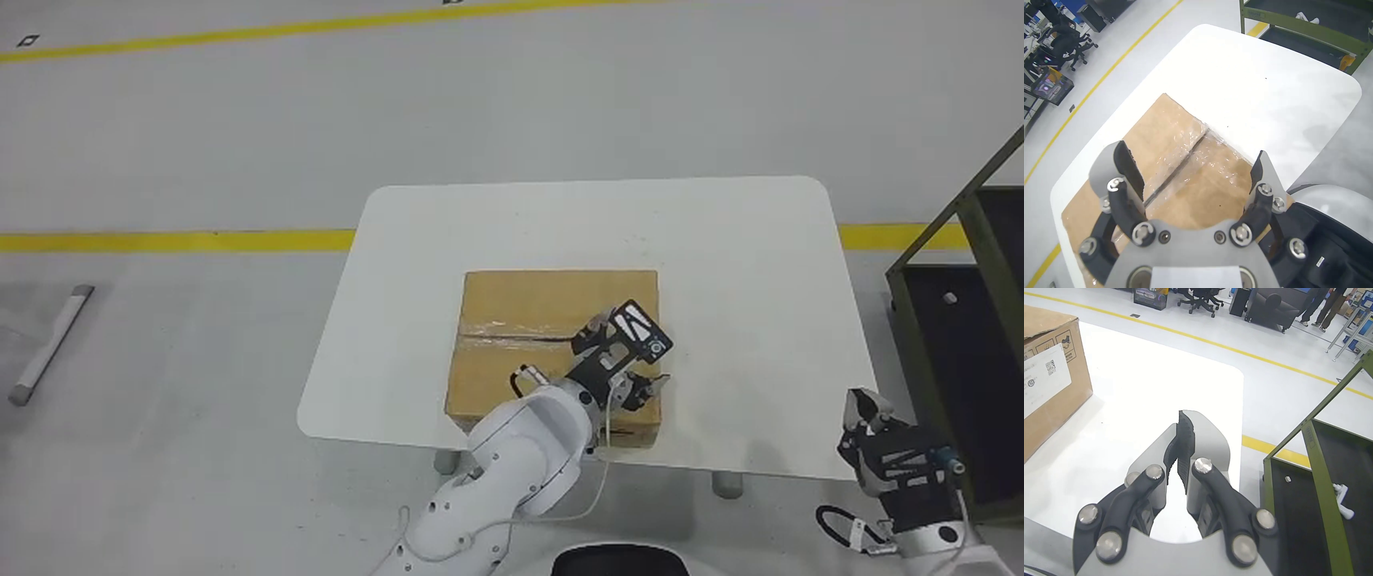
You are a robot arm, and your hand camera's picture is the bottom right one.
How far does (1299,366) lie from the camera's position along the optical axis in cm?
260.1

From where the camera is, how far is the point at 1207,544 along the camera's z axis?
2.43 inches

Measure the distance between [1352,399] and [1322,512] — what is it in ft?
7.774

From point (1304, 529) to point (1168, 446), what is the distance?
3.267ft

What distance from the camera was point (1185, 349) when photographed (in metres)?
2.031

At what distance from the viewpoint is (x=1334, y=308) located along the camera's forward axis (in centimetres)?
388.5

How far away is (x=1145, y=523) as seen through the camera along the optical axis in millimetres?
80

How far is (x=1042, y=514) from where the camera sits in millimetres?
220

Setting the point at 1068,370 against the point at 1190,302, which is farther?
the point at 1190,302

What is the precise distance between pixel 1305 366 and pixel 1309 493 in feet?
7.574

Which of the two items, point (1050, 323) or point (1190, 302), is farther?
point (1190, 302)

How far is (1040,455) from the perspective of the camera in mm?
269

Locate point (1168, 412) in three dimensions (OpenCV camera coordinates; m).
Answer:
(-0.074, -0.044, 0.410)

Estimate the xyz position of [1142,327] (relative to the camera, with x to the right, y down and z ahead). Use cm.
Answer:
(-72.3, -130.8, 213.1)

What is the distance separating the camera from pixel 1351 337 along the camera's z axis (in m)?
2.946

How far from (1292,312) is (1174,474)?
4.097 metres

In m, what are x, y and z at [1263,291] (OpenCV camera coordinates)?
(1.140, -2.477, 3.087)

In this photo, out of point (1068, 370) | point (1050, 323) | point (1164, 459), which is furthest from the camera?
point (1068, 370)

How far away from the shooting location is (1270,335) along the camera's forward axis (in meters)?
3.185

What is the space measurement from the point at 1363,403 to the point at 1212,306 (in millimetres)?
2799

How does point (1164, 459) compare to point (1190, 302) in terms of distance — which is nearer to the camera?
point (1164, 459)

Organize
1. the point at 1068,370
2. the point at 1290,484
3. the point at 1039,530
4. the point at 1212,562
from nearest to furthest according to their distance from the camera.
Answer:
the point at 1212,562 → the point at 1068,370 → the point at 1039,530 → the point at 1290,484

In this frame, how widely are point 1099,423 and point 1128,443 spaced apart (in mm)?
76
